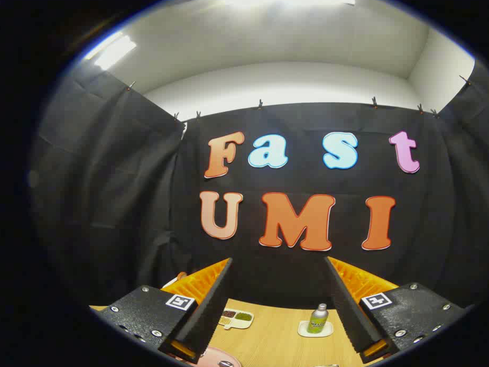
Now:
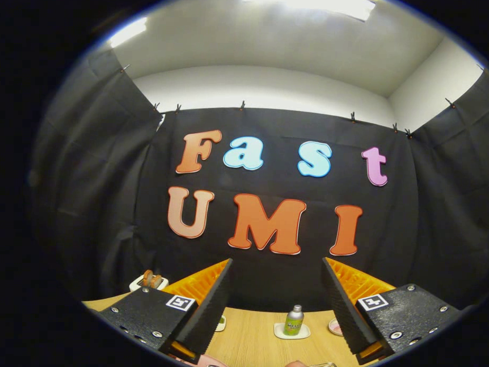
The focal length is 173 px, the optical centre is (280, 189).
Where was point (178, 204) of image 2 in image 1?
[210, 208]
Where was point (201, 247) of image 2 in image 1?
[233, 247]
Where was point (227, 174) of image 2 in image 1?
[253, 175]
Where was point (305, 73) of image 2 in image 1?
[318, 63]
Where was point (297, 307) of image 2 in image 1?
[322, 306]
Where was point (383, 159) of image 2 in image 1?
[412, 143]
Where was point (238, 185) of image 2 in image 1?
[265, 184]
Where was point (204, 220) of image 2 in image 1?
[235, 221]
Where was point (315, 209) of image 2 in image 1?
[344, 202]
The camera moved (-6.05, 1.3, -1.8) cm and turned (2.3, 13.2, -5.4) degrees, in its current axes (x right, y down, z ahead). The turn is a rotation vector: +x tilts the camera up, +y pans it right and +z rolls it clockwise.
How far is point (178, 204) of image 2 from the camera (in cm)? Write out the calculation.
In image 1: (210, 208)
Lens distortion: too large to triangulate
Estimated depth: about 84.2 cm
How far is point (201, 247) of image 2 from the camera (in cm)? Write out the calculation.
In image 1: (233, 247)
Lens distortion: too large to triangulate
Estimated depth: about 78.1 cm
